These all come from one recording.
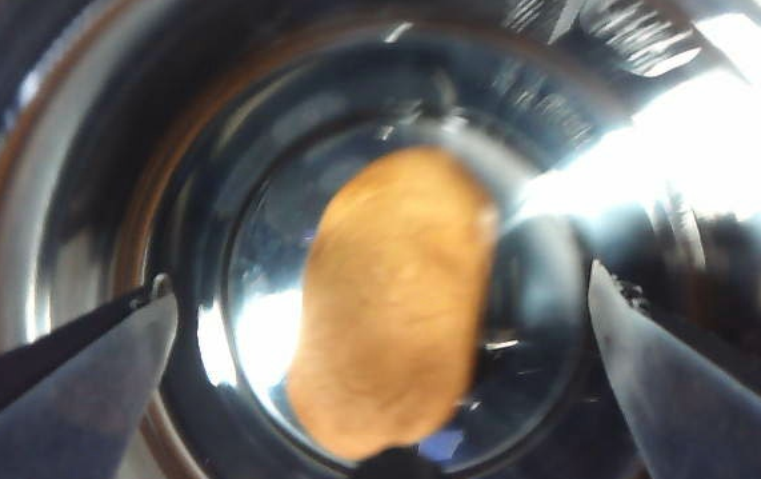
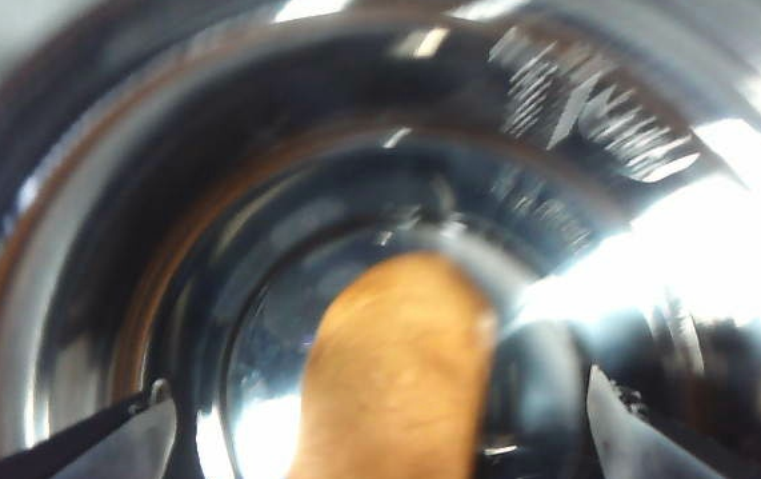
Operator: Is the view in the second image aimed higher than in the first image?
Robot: Yes
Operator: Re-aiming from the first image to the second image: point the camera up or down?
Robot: Up
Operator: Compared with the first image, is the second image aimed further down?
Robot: No
